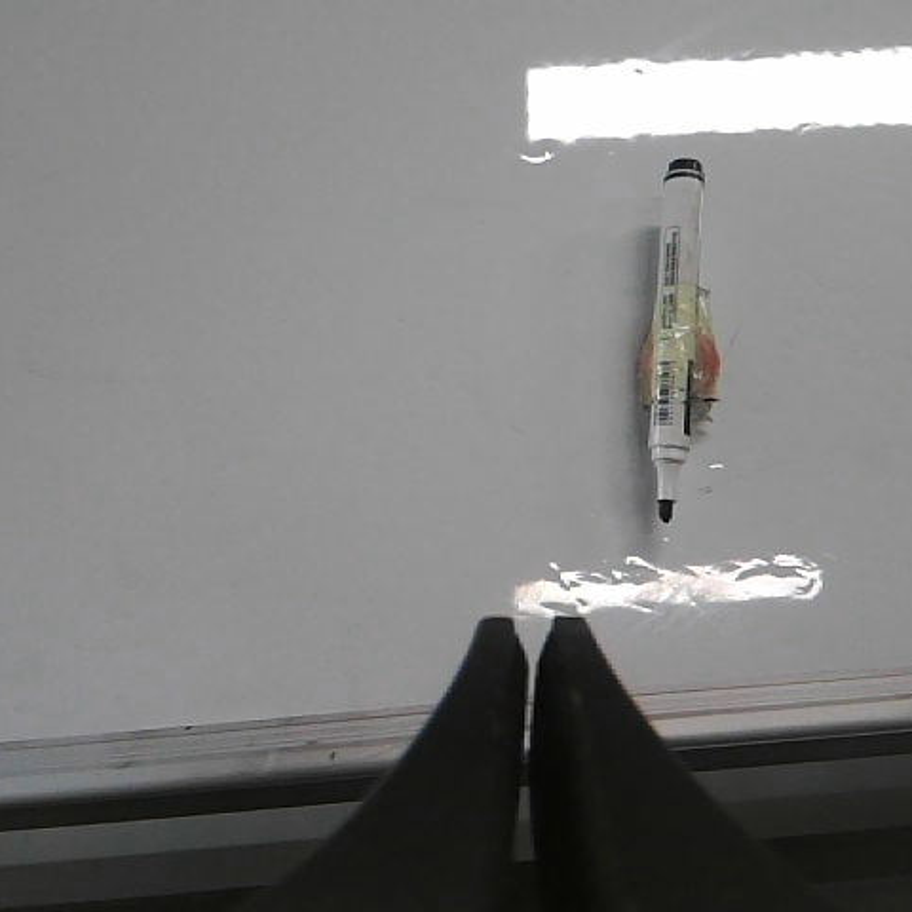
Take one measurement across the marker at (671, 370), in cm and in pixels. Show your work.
Actual size ≈ 13.3 cm
Edges: (660, 517), (688, 161)
Size in pixels = √((688 − 660)² + (517 − 161)²) = 357 px
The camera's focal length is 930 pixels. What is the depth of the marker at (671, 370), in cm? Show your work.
Distance = focal length × actual size / size in pixels = 930 × 13.3 / 357 = 34.6 cm
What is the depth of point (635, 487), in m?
0.345
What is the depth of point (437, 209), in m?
0.367
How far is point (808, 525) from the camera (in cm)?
34.6
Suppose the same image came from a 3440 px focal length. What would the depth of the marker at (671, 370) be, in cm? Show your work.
Distance = focal length × actual size / size in pixels = 3440 × 13.3 / 357 = 128.2 cm
